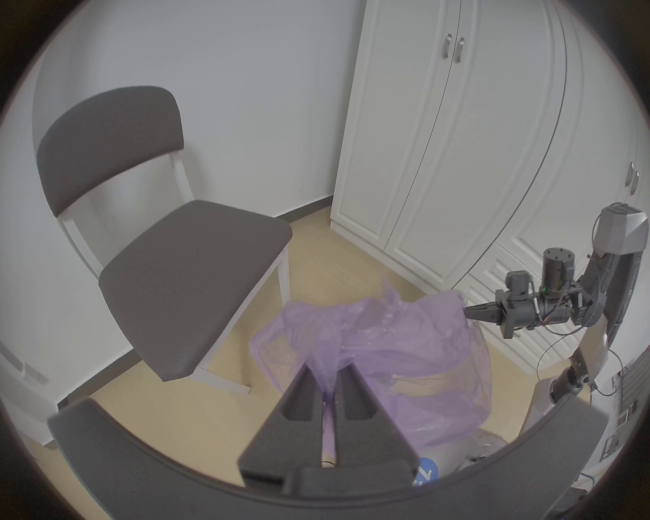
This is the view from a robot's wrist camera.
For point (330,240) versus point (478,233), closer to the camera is point (478,233).
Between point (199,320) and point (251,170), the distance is 74.4cm.
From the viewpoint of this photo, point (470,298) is 66.8cm away.
